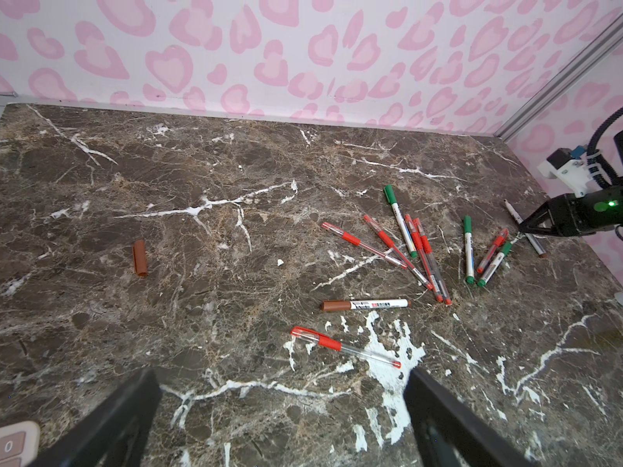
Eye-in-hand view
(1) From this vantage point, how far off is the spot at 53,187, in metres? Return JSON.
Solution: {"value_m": 0.304}
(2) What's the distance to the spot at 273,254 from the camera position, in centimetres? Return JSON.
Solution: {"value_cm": 37.5}
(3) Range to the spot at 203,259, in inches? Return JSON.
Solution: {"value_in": 13.1}
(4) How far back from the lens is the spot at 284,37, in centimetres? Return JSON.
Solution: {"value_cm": 44.1}
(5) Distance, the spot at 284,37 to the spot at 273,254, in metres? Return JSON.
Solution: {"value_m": 0.346}
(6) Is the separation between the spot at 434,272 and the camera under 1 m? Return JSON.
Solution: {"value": true}
